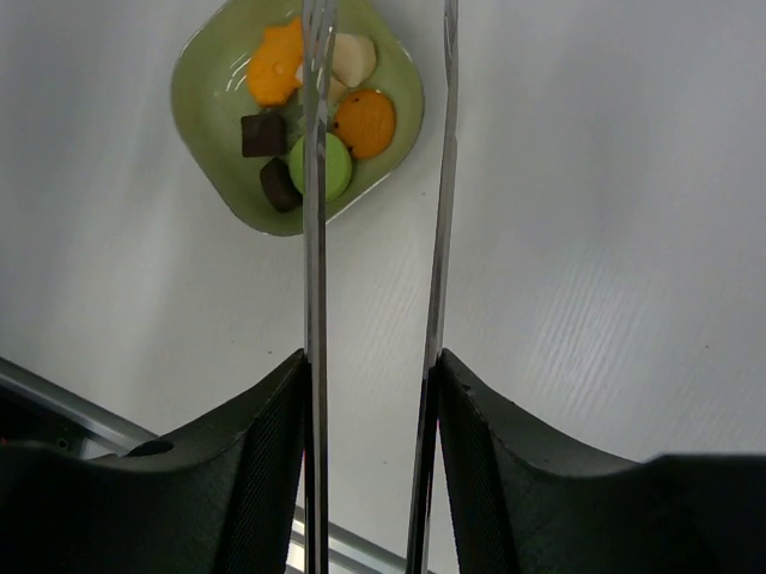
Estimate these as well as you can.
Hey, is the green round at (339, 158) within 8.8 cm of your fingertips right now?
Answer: no
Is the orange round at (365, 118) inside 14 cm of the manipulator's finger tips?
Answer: no
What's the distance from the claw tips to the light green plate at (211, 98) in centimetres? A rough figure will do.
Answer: 24 cm
